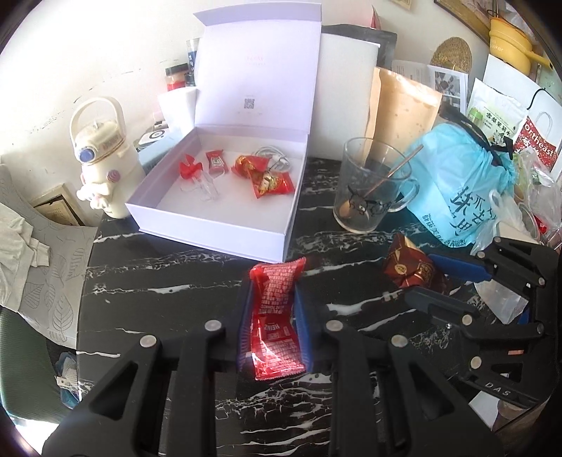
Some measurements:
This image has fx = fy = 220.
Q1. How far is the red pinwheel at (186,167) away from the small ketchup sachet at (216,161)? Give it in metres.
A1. 0.065 m

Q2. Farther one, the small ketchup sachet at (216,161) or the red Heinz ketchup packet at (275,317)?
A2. the small ketchup sachet

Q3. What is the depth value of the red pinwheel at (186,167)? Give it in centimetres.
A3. 32.6 cm

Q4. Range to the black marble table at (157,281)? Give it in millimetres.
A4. 239 mm

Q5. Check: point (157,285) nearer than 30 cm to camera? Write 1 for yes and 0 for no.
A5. 1

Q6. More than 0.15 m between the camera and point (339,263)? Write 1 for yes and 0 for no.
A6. 1

